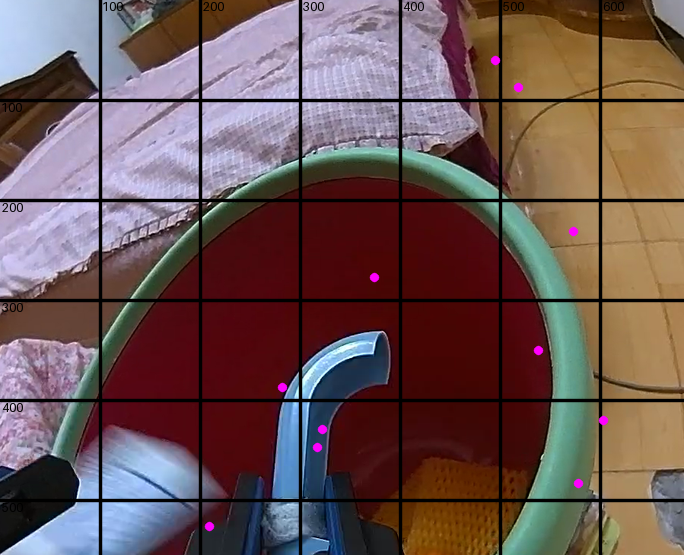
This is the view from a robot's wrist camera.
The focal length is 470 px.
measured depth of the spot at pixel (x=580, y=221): 96.1 centimetres
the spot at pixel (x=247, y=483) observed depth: 10.2 centimetres
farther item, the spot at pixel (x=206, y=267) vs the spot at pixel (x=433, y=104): the spot at pixel (x=433, y=104)
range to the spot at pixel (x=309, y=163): 22.8 centimetres
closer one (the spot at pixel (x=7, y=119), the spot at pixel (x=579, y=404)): the spot at pixel (x=579, y=404)
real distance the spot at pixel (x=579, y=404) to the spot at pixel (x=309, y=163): 16.7 centimetres
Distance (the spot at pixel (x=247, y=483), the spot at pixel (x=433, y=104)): 50.8 centimetres
